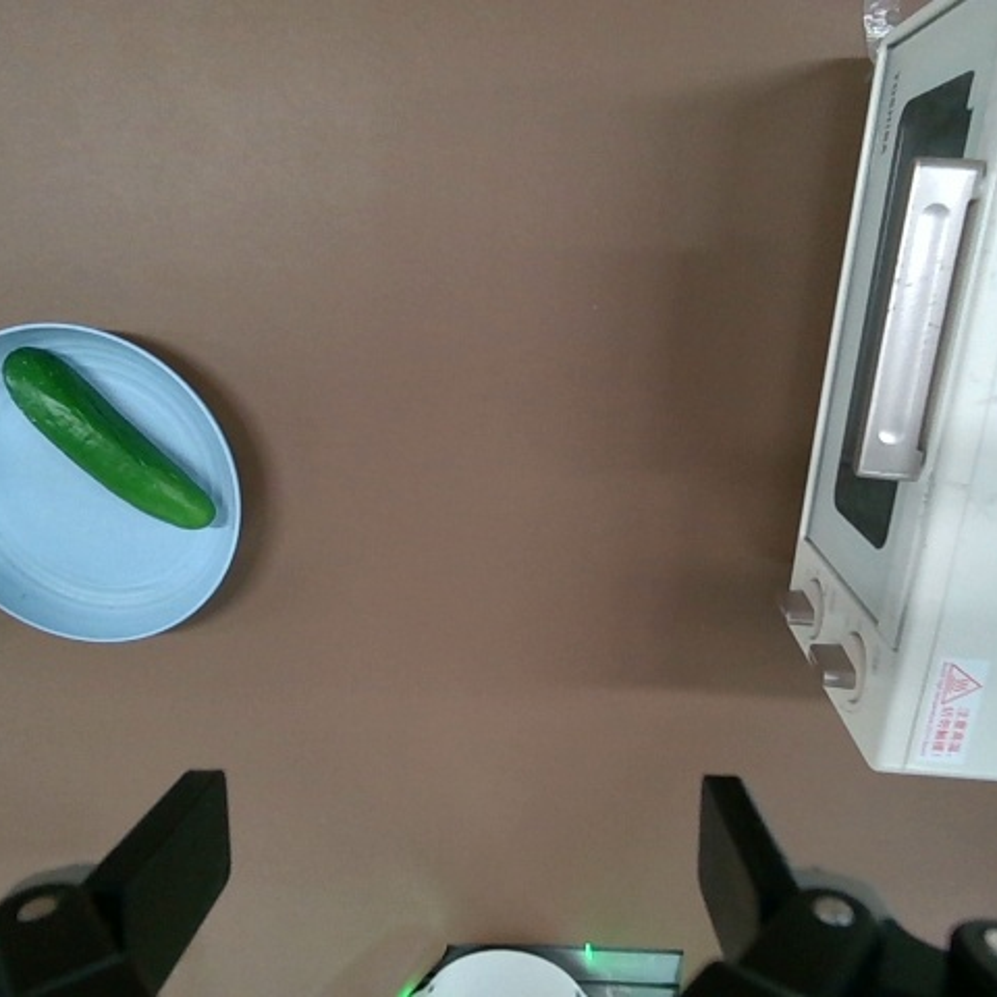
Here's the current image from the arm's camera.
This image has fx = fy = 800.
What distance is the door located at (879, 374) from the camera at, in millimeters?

Close to 343 mm.

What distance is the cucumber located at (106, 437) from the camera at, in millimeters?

Close to 514 mm.

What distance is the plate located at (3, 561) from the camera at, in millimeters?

Close to 568 mm.

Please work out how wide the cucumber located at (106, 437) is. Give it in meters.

I'd put it at 0.044 m.

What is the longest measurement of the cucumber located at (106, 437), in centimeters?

It's about 15.9 cm long.

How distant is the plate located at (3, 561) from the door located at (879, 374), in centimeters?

About 58.2 cm.

